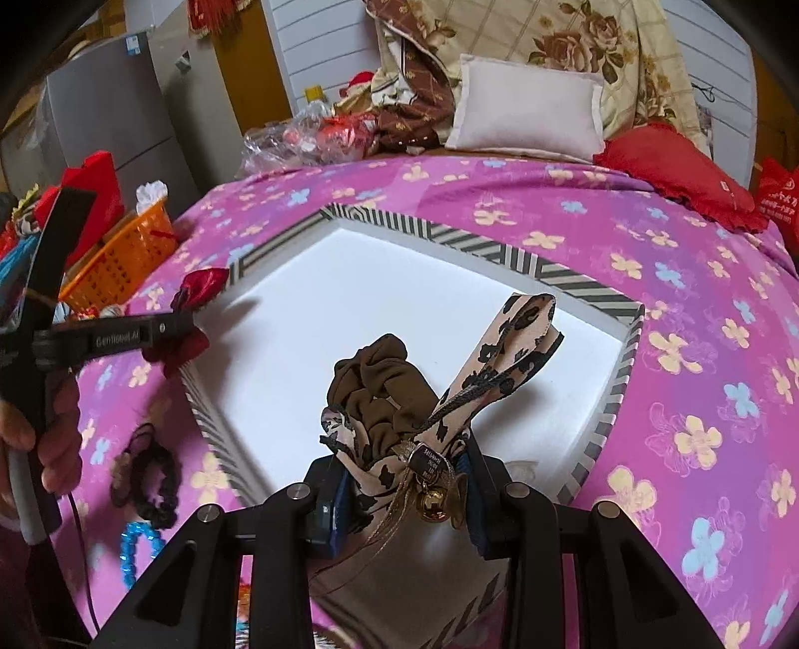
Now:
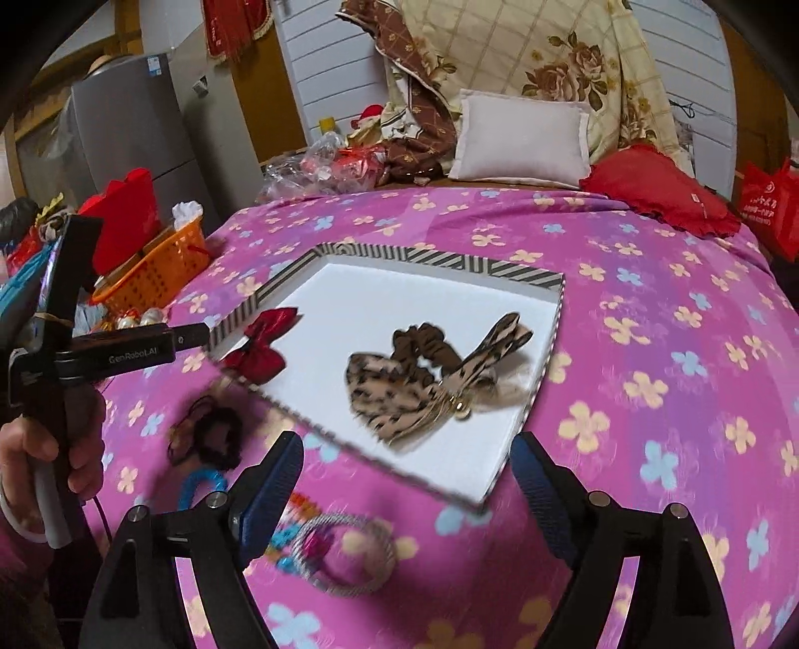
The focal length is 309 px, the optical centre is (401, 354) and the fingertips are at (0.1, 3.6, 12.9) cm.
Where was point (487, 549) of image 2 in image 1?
out of view
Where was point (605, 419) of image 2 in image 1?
[651, 490]
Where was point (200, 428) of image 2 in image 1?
[137, 467]
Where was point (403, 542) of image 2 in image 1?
out of view
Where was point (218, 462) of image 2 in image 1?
[152, 518]
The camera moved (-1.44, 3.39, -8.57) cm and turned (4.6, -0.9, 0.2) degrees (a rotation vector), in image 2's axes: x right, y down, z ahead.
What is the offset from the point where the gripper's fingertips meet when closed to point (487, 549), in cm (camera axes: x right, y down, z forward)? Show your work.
Match in image 1: out of view, so can't triangulate
Estimated depth ≈ 15.1 cm
Right of the camera ≈ 5.1 cm
Down from the camera ≈ 11.6 cm
Offset = (right, down, depth) − fingertips = (5.1, 11.6, 15.1) − (0.1, 3.6, 12.9) = (5.0, 8.0, 2.2) cm
Between the fingers? no
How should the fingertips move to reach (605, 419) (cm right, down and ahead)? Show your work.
Match in image 1: (651, 490)
Lens distortion: too large to triangulate
Estimated depth ≈ 19.1 cm
Right of the camera ≈ 15.3 cm
Down from the camera ≈ 4.8 cm
Offset = (right, down, depth) − fingertips = (15.3, 4.8, 19.1) − (0.1, 3.6, 12.9) = (15.2, 1.2, 6.2) cm
Between the fingers? no
